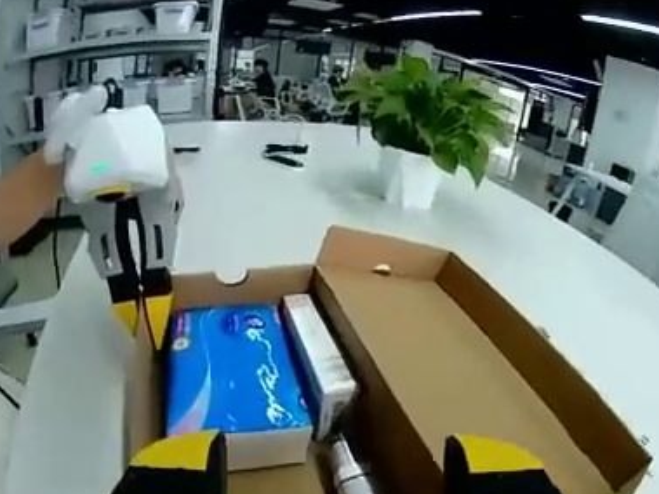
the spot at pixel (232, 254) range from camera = 0.52 m
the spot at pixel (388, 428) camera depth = 0.21 m
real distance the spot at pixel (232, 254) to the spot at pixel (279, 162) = 0.56 m
